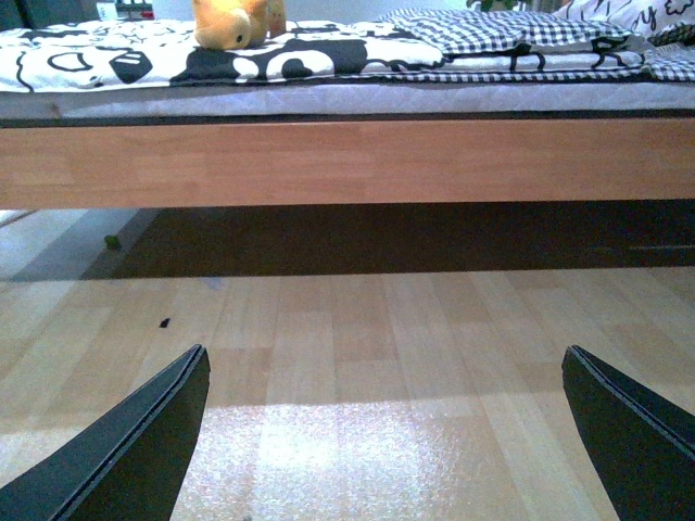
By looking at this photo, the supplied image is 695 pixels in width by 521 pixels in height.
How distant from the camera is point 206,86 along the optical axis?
0.80 meters

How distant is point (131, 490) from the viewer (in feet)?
0.24

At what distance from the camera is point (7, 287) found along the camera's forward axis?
3.476 feet

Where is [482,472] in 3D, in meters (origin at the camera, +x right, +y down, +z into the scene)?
(0.201, 0.310, 0.642)

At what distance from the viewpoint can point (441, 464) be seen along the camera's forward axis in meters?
0.66

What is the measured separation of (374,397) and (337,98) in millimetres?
562

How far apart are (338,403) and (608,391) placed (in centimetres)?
72.3

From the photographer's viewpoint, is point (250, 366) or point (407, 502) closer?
point (407, 502)

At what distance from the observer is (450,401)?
77.3 cm

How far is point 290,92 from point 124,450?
824mm

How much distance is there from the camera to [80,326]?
945 mm

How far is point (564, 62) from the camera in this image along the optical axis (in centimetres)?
83.0

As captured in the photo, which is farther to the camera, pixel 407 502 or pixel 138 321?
pixel 138 321

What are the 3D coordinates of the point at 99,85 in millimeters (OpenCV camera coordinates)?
(-466, -339, 803)

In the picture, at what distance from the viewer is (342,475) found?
0.64m

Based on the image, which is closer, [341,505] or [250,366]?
[341,505]

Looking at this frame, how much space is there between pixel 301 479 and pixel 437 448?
216 mm
